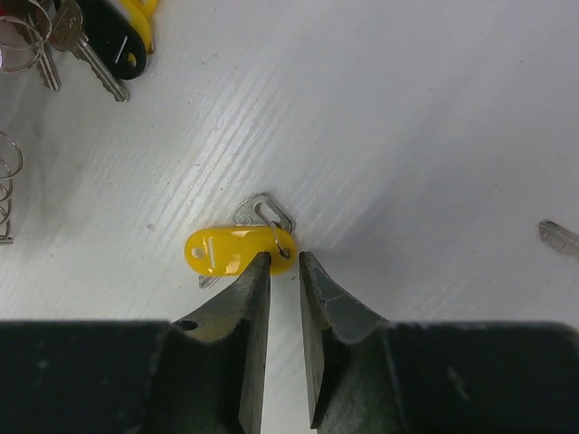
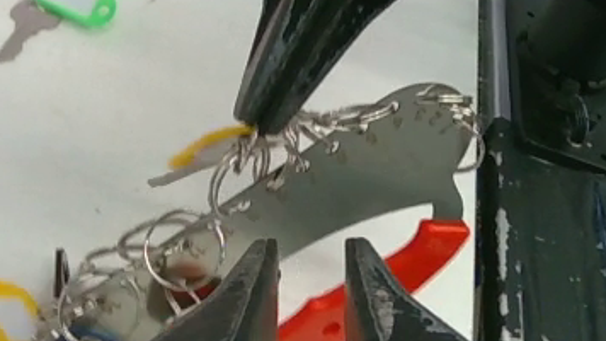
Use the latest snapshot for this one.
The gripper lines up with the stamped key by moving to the left.
